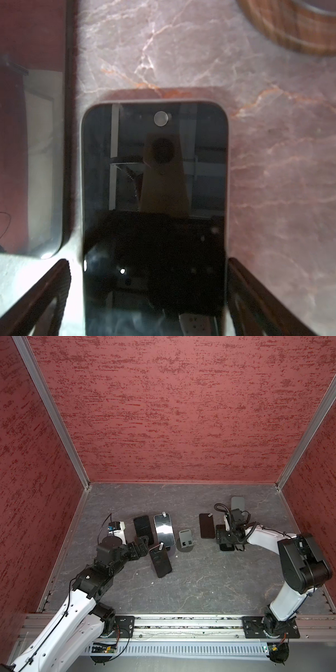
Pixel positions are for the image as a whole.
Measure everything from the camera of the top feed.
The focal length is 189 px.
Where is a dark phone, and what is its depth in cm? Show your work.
Pixel: (155, 180)
Edge pixels: (83, 218), (224, 218)
Size in the image = 224 - 83 = 141 px
Physical size: about 6.8 cm
Distance = focal length * physical size / size in the image = 189 * 6.8 / 141 = 9.1 cm
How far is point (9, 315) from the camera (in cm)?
6.1
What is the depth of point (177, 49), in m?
0.10
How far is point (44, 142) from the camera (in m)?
0.10
